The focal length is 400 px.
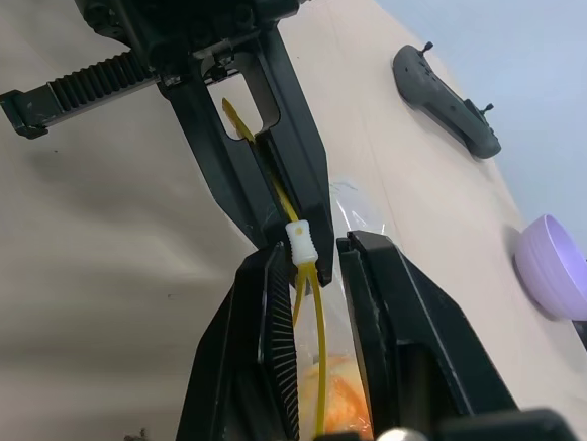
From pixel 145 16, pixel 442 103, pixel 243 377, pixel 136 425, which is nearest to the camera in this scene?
pixel 243 377

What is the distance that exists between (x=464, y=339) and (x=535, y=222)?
50.7cm

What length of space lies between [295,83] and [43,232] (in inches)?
3.95

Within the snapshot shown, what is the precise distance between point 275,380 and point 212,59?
0.083m

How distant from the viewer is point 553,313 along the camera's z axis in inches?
18.41

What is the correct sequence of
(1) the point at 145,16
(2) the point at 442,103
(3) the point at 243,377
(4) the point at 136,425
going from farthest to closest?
(2) the point at 442,103 > (4) the point at 136,425 > (1) the point at 145,16 > (3) the point at 243,377

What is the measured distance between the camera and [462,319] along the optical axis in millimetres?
66

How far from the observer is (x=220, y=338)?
0.069 meters

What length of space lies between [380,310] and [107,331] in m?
0.110

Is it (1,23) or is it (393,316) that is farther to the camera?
(1,23)

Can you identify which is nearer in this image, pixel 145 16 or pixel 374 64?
pixel 145 16

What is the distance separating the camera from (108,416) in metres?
0.129

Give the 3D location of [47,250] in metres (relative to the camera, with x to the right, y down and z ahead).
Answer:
(-0.085, 0.010, 0.134)

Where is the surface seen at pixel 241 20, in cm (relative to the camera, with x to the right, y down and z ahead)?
(-1.3, -4.8, 9.6)

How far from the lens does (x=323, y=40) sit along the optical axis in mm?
403

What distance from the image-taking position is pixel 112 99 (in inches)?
4.68

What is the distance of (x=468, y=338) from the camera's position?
0.063m

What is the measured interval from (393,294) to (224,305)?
31mm

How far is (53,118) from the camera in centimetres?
11.7

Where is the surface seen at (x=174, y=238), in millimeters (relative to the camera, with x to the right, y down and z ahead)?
(-53, 8, 175)

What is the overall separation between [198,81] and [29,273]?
0.087 m

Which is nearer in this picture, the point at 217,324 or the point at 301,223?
the point at 217,324

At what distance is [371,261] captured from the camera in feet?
0.247
